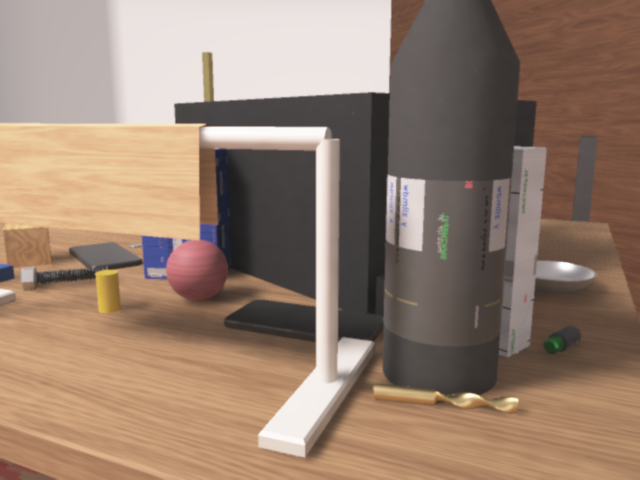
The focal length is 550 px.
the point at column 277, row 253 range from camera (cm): 65
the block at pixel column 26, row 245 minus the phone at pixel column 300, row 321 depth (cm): 22
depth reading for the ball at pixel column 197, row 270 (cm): 57
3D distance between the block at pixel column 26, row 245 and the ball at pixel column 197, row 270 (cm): 32
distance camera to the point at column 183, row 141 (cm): 38
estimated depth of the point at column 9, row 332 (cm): 51
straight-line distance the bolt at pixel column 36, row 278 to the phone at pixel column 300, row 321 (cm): 34
